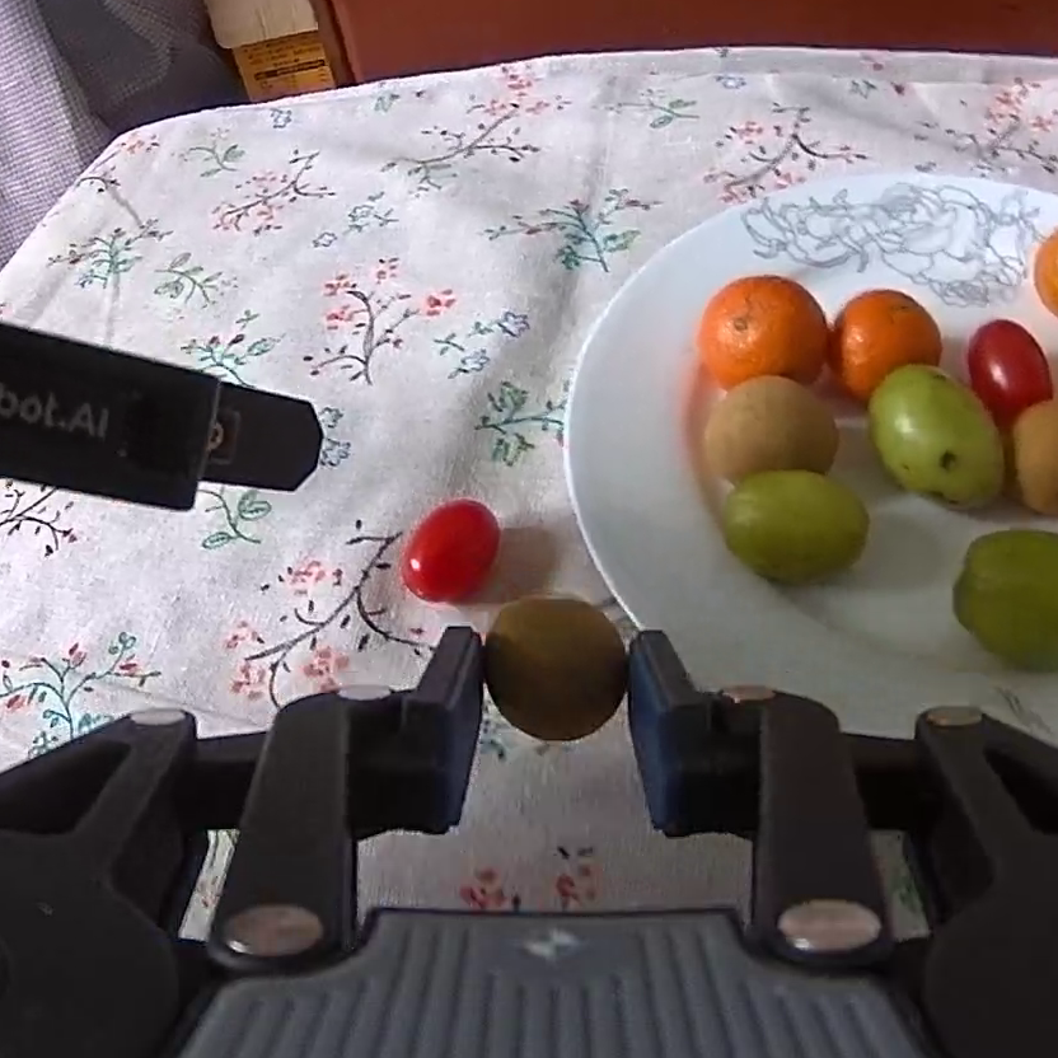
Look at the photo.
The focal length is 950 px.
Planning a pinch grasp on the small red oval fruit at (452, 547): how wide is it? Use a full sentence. The small red oval fruit at (452, 547) is roughly 0.020 metres across.
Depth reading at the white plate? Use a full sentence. Relative to the camera, the white plate sits at a depth of 0.189 metres.
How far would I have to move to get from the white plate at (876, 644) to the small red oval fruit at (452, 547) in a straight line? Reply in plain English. Straight-line distance, the white plate at (876, 644) to the small red oval fruit at (452, 547): 0.097 metres.
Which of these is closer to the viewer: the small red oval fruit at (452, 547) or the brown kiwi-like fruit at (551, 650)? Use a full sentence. In the depth comparison of the small red oval fruit at (452, 547) and the brown kiwi-like fruit at (551, 650), the closer one is the brown kiwi-like fruit.
